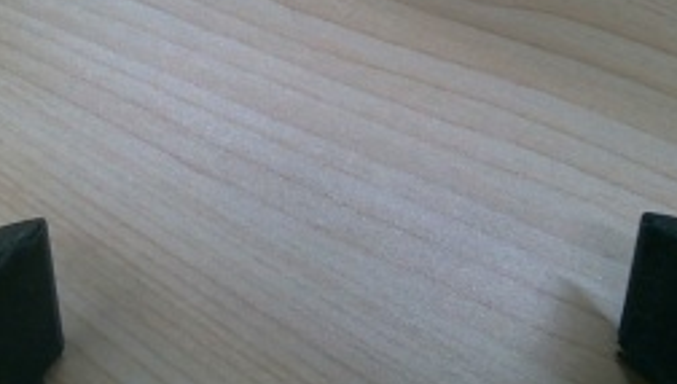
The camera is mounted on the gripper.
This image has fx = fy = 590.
How far do you reckon the surface at (600, 81) is from the surface at (490, 245)?
(1) 48 mm
(2) 27 mm
(3) 152 mm
(4) 85 mm
(1) 48 mm

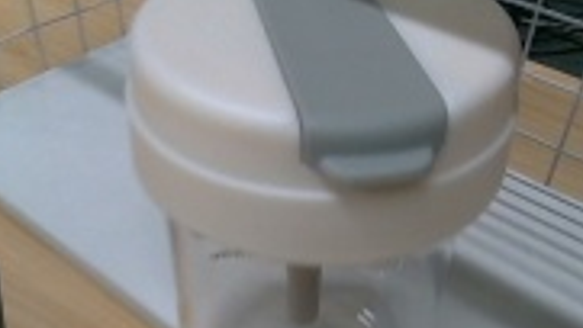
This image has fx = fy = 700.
How far do you reckon the surface at (285, 274) is from the surface at (53, 294)?
(1) 314 mm
(2) 149 mm
(2) 149 mm

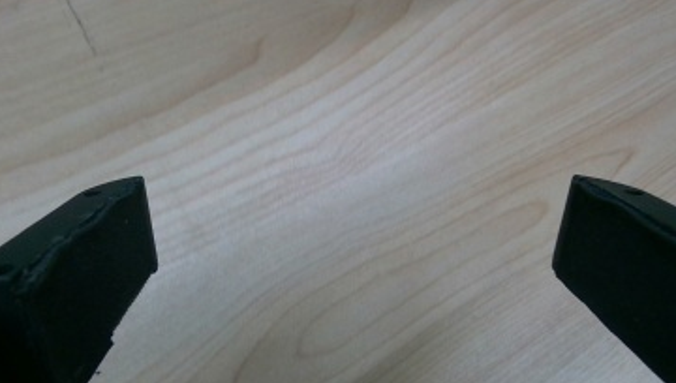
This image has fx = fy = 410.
How far do you reckon the surface at (423, 12) is from the surface at (44, 122)?
(1) 182 mm
(2) 285 mm
(3) 116 mm
(4) 74 mm
(1) 182 mm

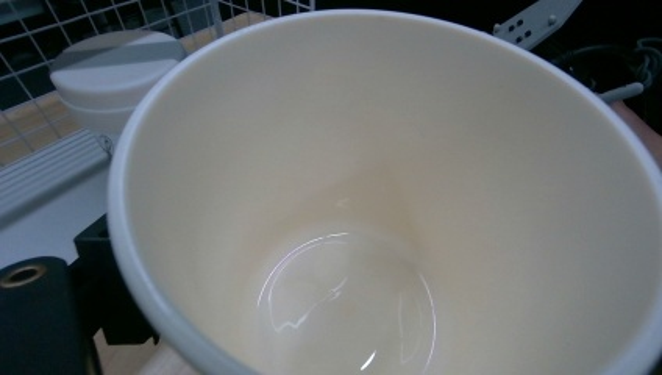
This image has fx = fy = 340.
How far do you reckon the surface at (71, 108) is from the surface at (636, 82)?
(1) 1701 mm
(2) 403 mm
(3) 828 mm
(2) 403 mm

